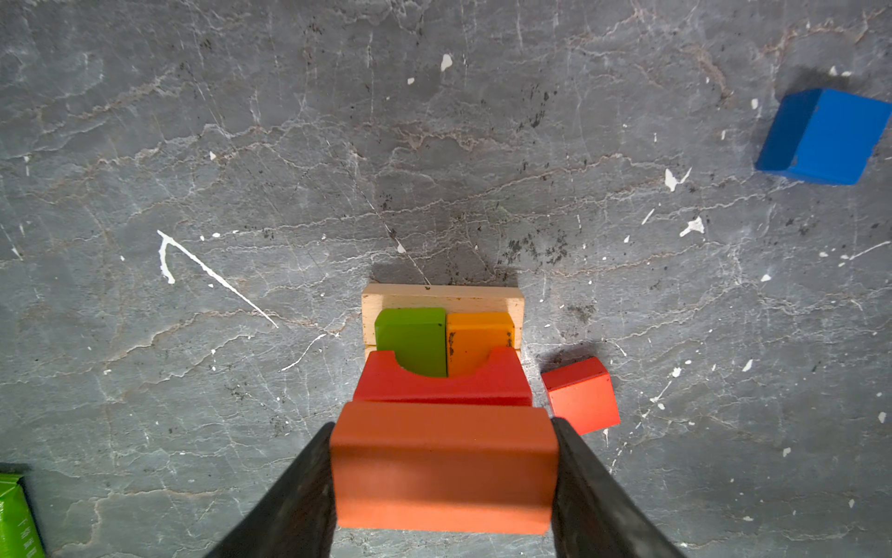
**To pass between the red-orange block at (577, 384) and the green bar at (410, 330) without going around either, which side of the green bar at (410, 330) should the fingers skim past, right or left?**
right

**If the camera were focused on the green bar at (410, 330), would switching to the orange bar at (432, 468) mean focusing nearer?**
yes

**Pulled directly away from the camera, would the orange bar at (432, 468) lead the way ahead of the red-orange block at (577, 384)?**
no

**A horizontal scan of the image sees the orange bar at (432, 468) before the red-orange block at (577, 384). At which edge, right or left, does the scan finish?**
right

